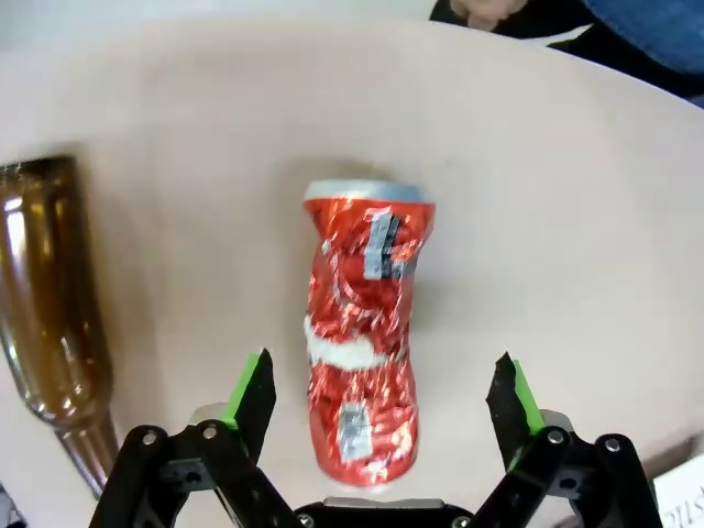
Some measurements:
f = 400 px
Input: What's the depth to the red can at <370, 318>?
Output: 13.9 centimetres
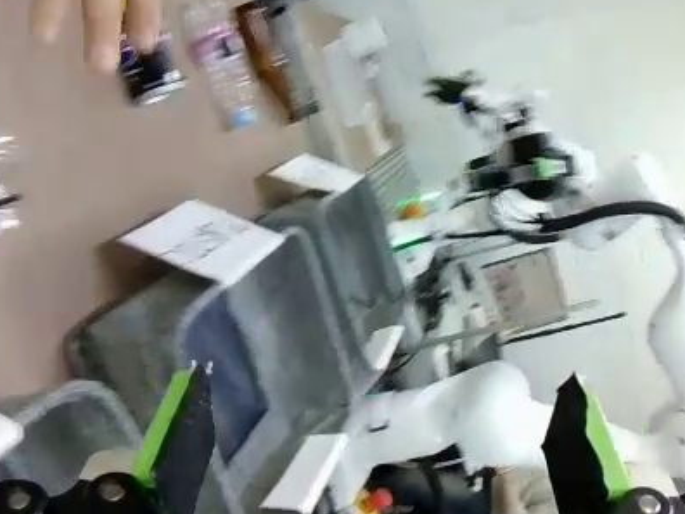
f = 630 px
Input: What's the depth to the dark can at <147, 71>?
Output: 56.9 centimetres
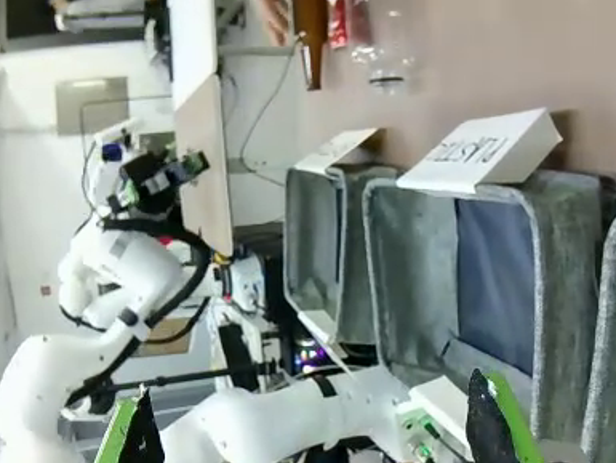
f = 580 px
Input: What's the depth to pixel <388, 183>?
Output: 57.4 centimetres
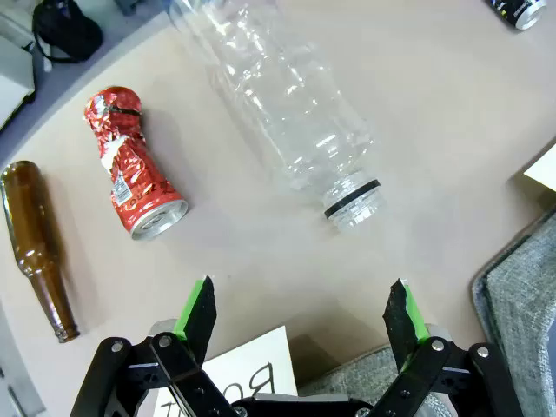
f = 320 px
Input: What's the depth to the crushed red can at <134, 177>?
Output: 21.9 centimetres
